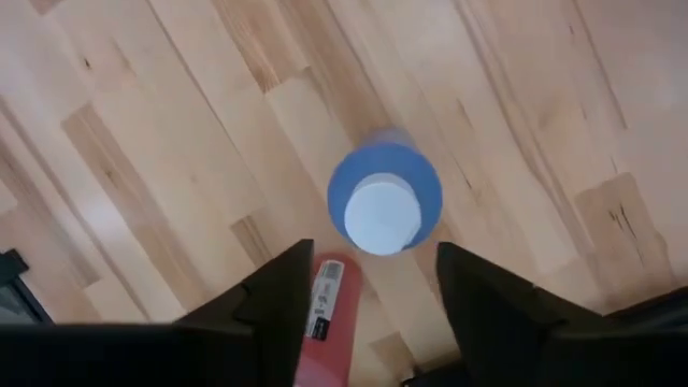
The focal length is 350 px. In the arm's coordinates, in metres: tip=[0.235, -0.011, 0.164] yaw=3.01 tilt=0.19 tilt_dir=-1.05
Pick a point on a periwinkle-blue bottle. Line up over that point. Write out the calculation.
Periwinkle-blue bottle: at (384, 201)
Going straight down, the gripper lands at: (381, 234)
Gap right in the picture ≈ 0.001 m
Gap up in the picture ≈ 0.012 m
Picture right, in the arm's axes = (cos(yaw), sin(yaw)) = (cos(3.01), sin(3.01)) = (-0.991, 0.131)
Picture up, in the arm's axes = (-sin(yaw), cos(yaw)) = (-0.131, -0.991)
Move = gap right × picture right + gap up × picture up = 0.001 × (-0.991, 0.131) + 0.012 × (-0.131, -0.991) = (-0.003, -0.012) m
Goal = tip + move = (0.235, -0.011) + (-0.003, -0.012) = (0.232, -0.023) m
Length of the move = √((-0.003)² + (-0.012)²) = 0.012 m
Lined up before the move (within 0.02 m)? 0.012 < 0.02, so yes
